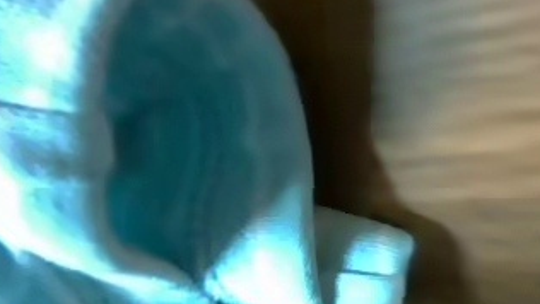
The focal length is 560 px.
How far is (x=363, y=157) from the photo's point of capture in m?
0.08

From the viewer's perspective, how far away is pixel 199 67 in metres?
0.08

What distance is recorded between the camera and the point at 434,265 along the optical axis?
0.272ft

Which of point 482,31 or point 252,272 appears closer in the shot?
point 482,31

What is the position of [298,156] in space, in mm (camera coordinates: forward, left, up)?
(80, -4, -1)

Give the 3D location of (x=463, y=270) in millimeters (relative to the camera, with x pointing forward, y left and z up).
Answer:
(80, -29, -18)

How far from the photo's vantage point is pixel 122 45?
0.249ft

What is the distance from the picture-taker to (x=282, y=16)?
0.08m

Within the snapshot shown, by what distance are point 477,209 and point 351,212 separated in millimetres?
20

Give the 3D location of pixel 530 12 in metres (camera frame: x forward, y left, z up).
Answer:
(0.061, -0.030, 0.016)

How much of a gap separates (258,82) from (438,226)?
33 millimetres

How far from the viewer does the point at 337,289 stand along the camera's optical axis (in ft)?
0.27

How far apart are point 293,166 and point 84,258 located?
0.03m

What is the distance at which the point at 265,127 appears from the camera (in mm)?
80

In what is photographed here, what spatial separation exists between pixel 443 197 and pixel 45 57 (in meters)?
0.05

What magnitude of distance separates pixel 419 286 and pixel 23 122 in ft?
0.20

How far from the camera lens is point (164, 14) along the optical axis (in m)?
0.07

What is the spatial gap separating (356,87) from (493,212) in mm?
26

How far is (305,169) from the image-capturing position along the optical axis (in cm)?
8.1
